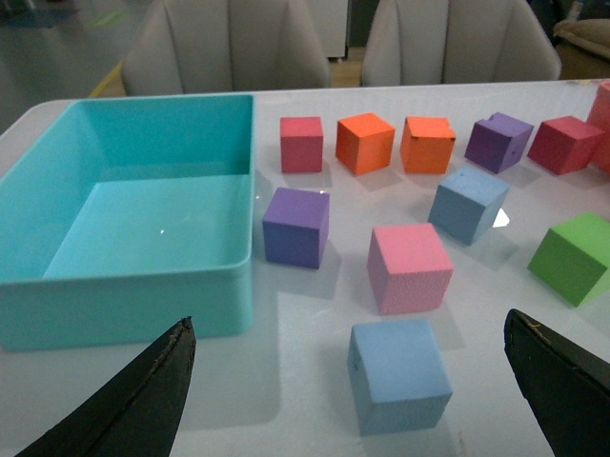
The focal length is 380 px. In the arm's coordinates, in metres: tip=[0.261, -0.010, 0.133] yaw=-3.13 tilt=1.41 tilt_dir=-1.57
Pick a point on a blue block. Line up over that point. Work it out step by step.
Blue block: pixel (401, 389)
Where the gripper would land: below the image
Error right in the image ≈ 0.062 m
Error up in the image ≈ 0.063 m
Image right, in the arm's axes = (cos(yaw), sin(yaw)) = (cos(-3.13), sin(-3.13)) = (-1.000, -0.012)
Image up, in the arm's axes = (-sin(yaw), cos(yaw)) = (0.012, -1.000)
Move = error right · image right + error up · image up = 0.062 · (-1.000, -0.012) + 0.063 · (0.012, -1.000) = (-0.061, -0.064) m
Goal = tip + move = (0.261, -0.010) + (-0.061, -0.064) = (0.200, -0.074) m
Length of the move = √((-0.061)² + (-0.064)²) = 0.088 m
Already lined up (within 0.02 m)? 0.088 ≥ 0.02, so no
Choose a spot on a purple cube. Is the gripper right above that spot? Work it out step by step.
Purple cube: pixel (295, 219)
Where the gripper would land: below the image
Error right in the image ≈ -0.011 m
Error up in the image ≈ 0.234 m
Image right, in the arm's axes = (cos(yaw), sin(yaw)) = (cos(-3.13), sin(-3.13)) = (-1.000, -0.012)
Image up, in the arm's axes = (-sin(yaw), cos(yaw)) = (0.012, -1.000)
Move = error right · image right + error up · image up = -0.011 · (-1.000, -0.012) + 0.234 · (0.012, -1.000) = (0.014, -0.234) m
Goal = tip + move = (0.261, -0.010) + (0.014, -0.234) = (0.275, -0.244) m
Length of the move = √(0.014² + (-0.234)²) = 0.234 m
Lined up (within 0.02 m)? 0.234 ≥ 0.02, so no
